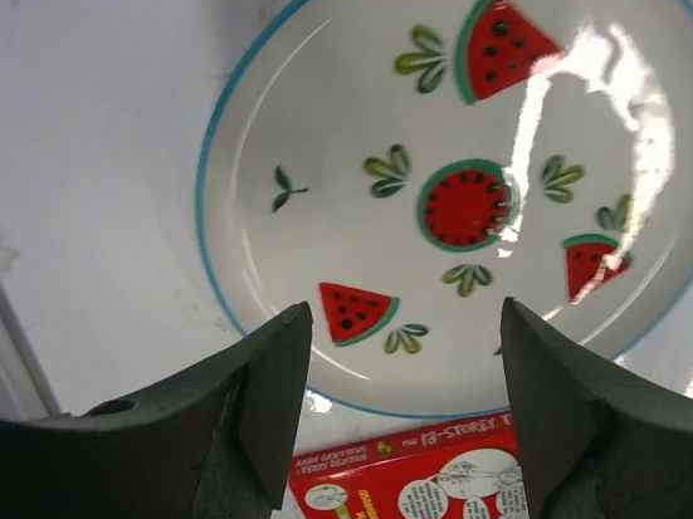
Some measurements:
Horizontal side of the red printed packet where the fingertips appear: left
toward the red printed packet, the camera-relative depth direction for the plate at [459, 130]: farther
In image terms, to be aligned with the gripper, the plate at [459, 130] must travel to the left.
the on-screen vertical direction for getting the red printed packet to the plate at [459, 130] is up
